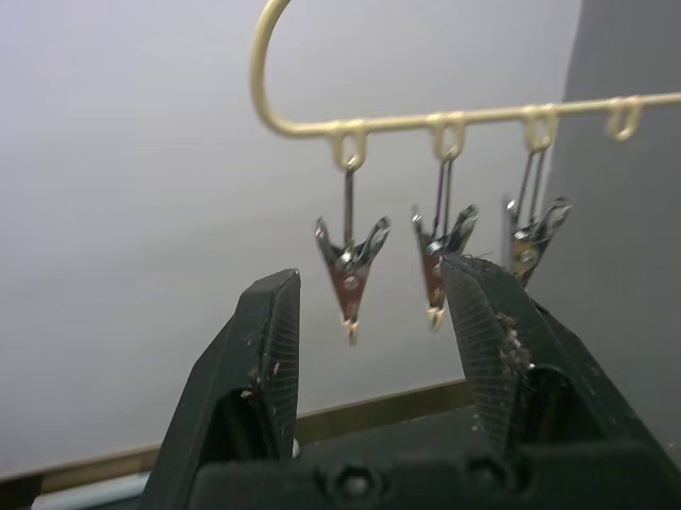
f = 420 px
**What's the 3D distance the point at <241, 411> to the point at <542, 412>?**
1.9 inches

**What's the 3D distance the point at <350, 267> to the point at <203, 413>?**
5.5 inches

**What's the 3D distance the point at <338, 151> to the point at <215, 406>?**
6.2 inches

